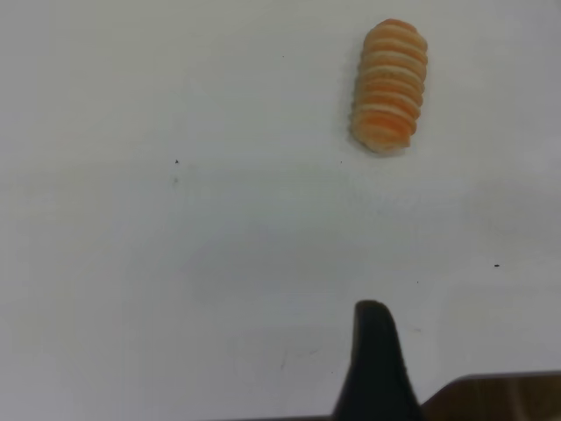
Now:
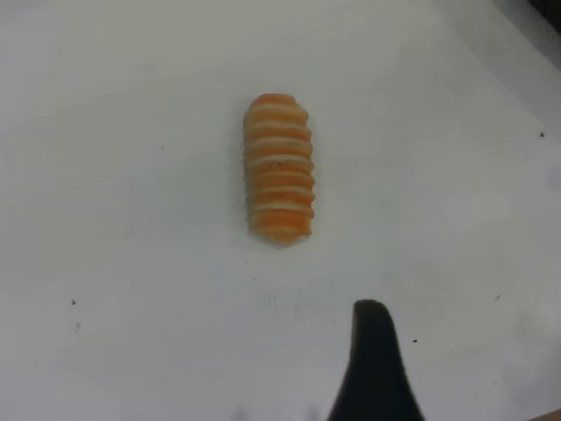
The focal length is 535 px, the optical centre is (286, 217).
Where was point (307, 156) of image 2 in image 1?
[420, 76]
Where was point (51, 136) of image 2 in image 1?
[189, 29]
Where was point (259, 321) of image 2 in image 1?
[341, 214]
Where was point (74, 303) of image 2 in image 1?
[177, 162]
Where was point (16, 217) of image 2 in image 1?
[144, 86]
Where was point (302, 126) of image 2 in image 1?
[421, 50]
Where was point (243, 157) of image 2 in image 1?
[356, 75]
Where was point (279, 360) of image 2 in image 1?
[354, 251]
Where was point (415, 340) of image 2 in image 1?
[496, 265]
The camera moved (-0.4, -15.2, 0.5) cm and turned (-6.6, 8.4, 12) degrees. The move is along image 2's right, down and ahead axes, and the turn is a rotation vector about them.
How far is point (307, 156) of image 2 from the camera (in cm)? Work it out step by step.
Same point in image 1: (420, 76)
Lens distortion: small
Without the rotation = (420, 76) rotated by (6.6, -8.4, -12) degrees = (304, -5)
Disparity in y = -5 - 156 = -161 px
Pixels from centre = -5 - 217 = -222 px
Depth = (focal length × move down - pixels from centre × move ahead) / disparity = (535 × (-15.2) - (-222) × 0.5) / (-161) = (-8132 - (-111)) / (-161) = -8021 / (-161) = 49.8 cm
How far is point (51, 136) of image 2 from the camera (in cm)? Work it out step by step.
Same point in image 1: (189, 29)
Lens distortion: small
Without the rotation = (189, 29) rotated by (6.6, -8.4, -12) degrees = (51, -18)
Disparity in y = -18 - 136 = -154 px
Pixels from centre = -18 - 217 = -235 px
Depth = (focal length × move down - pixels from centre × move ahead) / disparity = (535 × (-15.2) - (-235) × 0.5) / (-154) = (-8132 - (-117.5)) / (-154) = -8014.5 / (-154) = 52.0 cm
